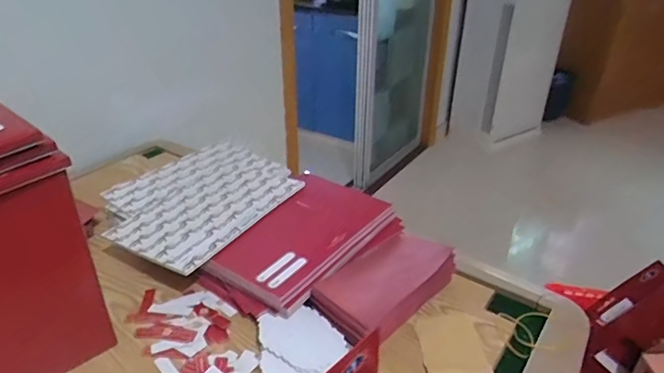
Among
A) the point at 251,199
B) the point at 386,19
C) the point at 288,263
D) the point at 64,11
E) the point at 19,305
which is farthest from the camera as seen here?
the point at 386,19

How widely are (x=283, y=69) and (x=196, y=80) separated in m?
0.237

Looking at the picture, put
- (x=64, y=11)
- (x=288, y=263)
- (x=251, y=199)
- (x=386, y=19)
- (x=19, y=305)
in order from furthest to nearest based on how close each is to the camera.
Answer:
(x=386, y=19)
(x=64, y=11)
(x=251, y=199)
(x=288, y=263)
(x=19, y=305)

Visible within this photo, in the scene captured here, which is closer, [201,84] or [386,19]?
[201,84]

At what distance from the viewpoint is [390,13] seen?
167.0 centimetres

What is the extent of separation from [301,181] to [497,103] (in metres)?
1.827

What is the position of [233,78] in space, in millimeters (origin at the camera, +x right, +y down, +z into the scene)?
(-260, -284, 1259)

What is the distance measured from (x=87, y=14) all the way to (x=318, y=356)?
107.0 cm

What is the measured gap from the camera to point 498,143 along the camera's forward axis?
210.9 cm

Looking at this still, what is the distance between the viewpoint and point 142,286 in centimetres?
62.7

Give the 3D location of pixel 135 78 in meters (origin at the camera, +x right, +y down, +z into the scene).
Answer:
(-0.514, -0.281, 1.239)

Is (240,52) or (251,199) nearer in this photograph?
(251,199)

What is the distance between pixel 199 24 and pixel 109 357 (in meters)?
0.882

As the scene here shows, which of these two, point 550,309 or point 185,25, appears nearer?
point 550,309

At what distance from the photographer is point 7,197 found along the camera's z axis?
1.342ft

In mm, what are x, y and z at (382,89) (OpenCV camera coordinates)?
(203, -394, 1961)

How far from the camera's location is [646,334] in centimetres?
67.9

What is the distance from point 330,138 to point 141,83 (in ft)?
4.324

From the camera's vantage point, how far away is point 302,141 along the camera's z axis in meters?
2.523

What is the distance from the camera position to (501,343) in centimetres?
55.3

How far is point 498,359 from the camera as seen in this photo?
0.533 m

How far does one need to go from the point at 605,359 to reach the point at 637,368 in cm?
4.1

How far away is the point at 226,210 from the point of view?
26.67 inches
